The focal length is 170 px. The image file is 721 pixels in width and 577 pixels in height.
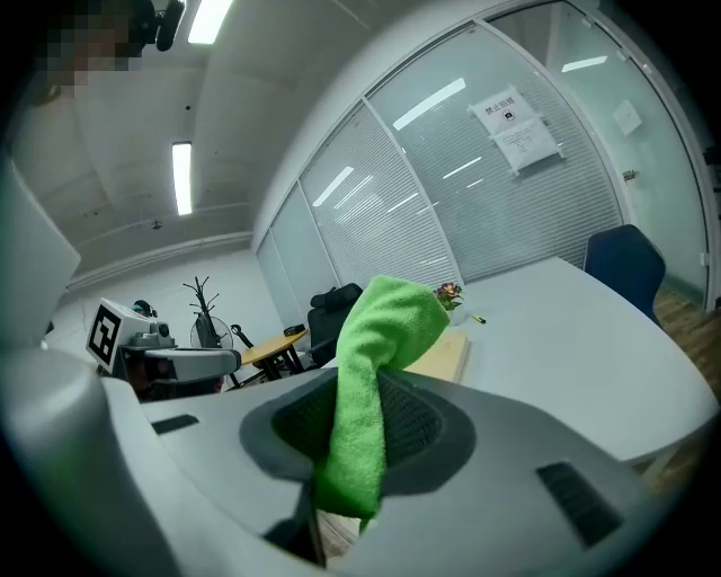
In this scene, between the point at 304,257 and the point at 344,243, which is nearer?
the point at 344,243

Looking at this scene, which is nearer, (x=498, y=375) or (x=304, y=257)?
(x=498, y=375)

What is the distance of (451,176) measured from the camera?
0.839m

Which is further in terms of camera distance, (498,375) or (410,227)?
(410,227)

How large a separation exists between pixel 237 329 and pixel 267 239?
1545 mm

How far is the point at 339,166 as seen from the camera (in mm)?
1300

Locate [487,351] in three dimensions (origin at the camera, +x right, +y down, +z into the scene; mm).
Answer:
(311, 160, 343)

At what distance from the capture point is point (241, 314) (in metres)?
2.701

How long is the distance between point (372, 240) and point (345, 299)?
1.757 ft

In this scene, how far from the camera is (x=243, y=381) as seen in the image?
2.522m

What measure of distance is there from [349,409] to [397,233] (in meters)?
1.209

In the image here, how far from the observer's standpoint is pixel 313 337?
155.8cm

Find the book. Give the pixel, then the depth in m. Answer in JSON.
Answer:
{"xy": [445, 352], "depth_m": 0.360}

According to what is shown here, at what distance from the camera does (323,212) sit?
1581mm

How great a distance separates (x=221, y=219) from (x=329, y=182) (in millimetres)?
2818

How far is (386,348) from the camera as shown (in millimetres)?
106

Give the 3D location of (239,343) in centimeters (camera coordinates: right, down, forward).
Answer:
(-210.2, 100.7, 252.4)

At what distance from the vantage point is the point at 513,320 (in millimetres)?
389

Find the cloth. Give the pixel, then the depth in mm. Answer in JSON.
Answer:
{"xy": [366, 394], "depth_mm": 92}
